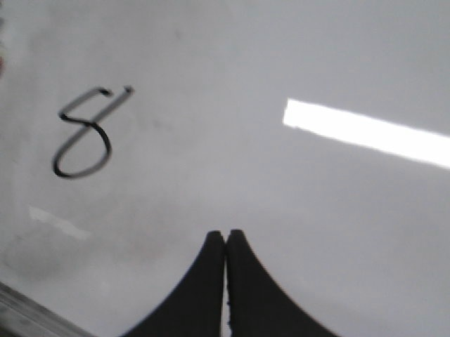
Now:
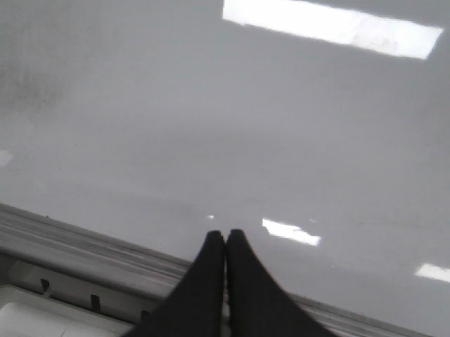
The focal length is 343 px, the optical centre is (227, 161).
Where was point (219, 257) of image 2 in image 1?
on the gripper
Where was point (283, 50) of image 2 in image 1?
[349, 246]
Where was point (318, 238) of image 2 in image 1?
out of view
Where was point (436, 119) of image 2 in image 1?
out of view
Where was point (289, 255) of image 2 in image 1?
out of view
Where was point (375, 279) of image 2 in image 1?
out of view
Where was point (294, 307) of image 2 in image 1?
on the gripper
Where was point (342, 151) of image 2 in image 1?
out of view
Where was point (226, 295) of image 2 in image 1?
on the gripper
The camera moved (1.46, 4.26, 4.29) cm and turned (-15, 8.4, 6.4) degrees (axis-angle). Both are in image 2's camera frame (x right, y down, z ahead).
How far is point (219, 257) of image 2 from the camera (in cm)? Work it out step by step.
Match in image 1: it moves with the camera, so can't triangulate
Depth ~ 9.5 cm
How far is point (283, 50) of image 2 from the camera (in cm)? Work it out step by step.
Match in image 1: (349, 246)
Lens distortion: small
Corrected for the turn = (349, 246) rotated by (15, -8.4, -6.4) degrees = (296, 143)
Shift in y = 143 - 50 = 93 px
Pixels from centre = 143 - 161 = -18 px
Depth = (focal length * move down - pixels from centre * move ahead) / shift = (343 * 4.26 - (-18) * 4.29) / 93 = (1461.18 - (-77.22)) / 93 = 1538.4 / 93 = 16.5 cm
